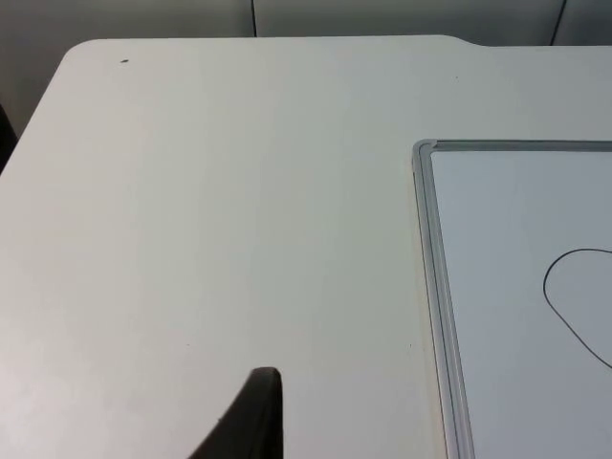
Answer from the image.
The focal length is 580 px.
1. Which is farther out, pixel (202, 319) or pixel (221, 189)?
pixel (221, 189)
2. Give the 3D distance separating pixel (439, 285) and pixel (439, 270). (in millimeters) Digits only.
16
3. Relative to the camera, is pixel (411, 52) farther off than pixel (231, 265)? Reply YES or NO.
YES
